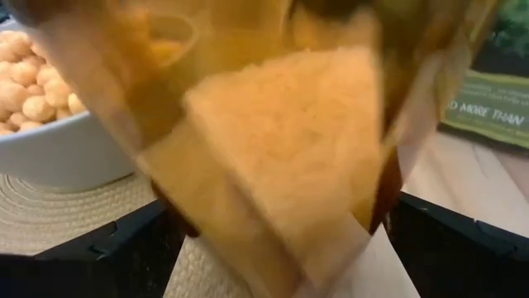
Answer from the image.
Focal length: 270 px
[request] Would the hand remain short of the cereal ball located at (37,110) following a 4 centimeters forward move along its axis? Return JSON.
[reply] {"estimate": false}
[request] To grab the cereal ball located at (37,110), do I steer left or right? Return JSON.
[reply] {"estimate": "left"}
